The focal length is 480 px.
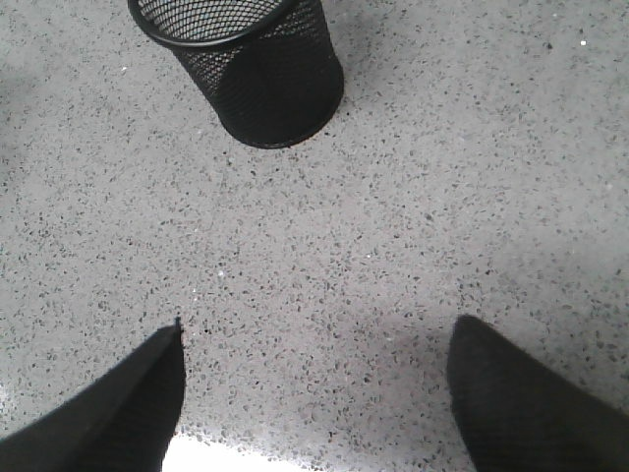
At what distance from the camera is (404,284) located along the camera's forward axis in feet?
0.802

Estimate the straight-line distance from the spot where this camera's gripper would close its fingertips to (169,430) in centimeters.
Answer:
3.7

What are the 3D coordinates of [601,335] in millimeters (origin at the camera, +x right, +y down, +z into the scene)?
(127, 49, 217)

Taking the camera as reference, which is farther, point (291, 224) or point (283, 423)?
point (291, 224)

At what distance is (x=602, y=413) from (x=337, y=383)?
0.173 m

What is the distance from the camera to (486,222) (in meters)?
0.246

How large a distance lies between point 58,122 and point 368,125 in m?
0.215

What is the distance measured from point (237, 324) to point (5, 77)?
0.889ft

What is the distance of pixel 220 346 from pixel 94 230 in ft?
0.372

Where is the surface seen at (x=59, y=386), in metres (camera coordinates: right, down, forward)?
(-0.143, 0.089, 0.268)

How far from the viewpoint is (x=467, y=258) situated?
242 mm

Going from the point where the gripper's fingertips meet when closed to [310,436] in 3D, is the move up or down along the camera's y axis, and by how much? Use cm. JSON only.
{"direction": "down", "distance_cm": 6.8}

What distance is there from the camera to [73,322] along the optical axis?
0.279m

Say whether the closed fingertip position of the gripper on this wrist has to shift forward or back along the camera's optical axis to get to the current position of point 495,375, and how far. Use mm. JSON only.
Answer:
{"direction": "back", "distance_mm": 27}

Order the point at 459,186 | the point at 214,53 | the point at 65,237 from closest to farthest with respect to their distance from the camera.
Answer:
the point at 214,53 < the point at 459,186 < the point at 65,237

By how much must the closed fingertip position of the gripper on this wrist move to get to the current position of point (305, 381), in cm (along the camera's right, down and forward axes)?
(-0.7, 4.5, 12.2)

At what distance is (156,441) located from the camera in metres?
0.095

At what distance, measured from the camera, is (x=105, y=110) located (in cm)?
32.8

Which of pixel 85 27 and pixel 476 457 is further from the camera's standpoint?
pixel 85 27

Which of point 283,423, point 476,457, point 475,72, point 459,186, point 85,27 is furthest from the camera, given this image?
point 85,27

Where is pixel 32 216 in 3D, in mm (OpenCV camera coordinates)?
(-183, -6, 312)

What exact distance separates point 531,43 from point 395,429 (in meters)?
0.220

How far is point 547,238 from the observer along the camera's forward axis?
237 mm

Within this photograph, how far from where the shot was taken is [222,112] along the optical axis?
0.269 metres

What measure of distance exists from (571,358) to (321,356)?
0.114 meters

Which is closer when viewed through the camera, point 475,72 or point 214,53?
point 214,53

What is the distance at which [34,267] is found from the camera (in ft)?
0.977
